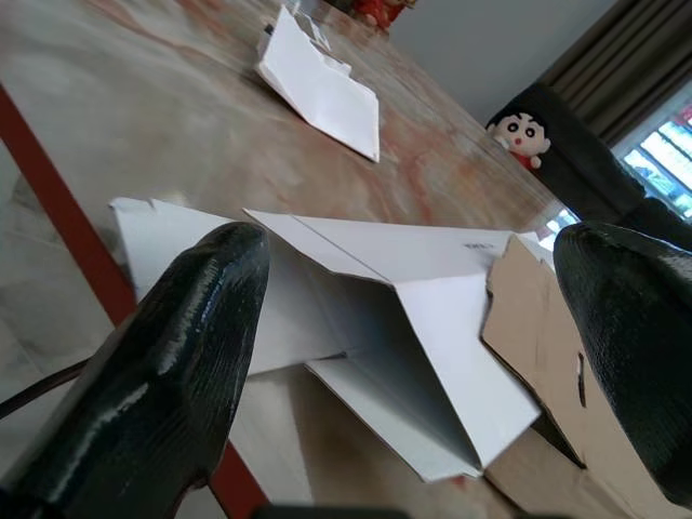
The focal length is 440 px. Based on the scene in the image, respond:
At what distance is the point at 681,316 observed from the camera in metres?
0.063

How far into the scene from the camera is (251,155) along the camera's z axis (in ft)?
0.690

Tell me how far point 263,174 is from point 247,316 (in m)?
0.131

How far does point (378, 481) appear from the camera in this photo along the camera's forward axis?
4.60 inches

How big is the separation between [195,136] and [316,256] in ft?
0.322

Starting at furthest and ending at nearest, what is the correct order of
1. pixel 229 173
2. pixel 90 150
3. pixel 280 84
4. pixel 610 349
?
pixel 280 84, pixel 229 173, pixel 90 150, pixel 610 349

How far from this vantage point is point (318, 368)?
0.414ft

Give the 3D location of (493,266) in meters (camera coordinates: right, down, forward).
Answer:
(0.066, 0.005, 0.195)

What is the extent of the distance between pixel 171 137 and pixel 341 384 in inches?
4.87

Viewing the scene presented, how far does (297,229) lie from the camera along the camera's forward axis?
155mm

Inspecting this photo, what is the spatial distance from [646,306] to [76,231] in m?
0.133

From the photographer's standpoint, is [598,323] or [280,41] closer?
[598,323]

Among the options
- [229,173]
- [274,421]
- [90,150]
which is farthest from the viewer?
[229,173]

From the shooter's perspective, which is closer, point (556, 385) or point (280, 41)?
point (556, 385)

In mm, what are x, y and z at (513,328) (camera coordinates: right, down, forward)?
(67, 29, 173)

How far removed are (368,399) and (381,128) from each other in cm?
29.6

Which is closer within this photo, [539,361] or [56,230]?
[56,230]

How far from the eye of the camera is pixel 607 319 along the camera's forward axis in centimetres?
8.0

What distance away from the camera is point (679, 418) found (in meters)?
0.065

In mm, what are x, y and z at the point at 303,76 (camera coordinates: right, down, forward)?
(-28, -120, 291)

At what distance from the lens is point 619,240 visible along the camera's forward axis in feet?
0.259

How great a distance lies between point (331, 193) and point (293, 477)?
158mm

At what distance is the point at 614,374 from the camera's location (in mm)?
80
